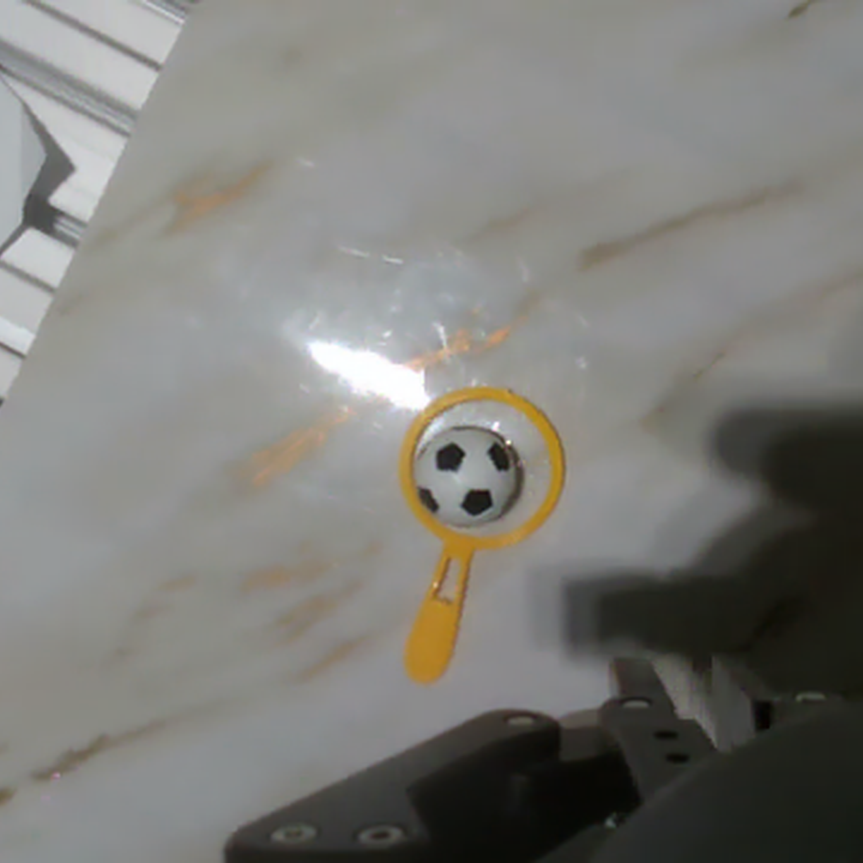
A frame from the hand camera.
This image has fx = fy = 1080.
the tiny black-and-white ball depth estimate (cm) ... 36.3
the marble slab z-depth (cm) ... 39.3
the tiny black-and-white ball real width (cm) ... 3.6
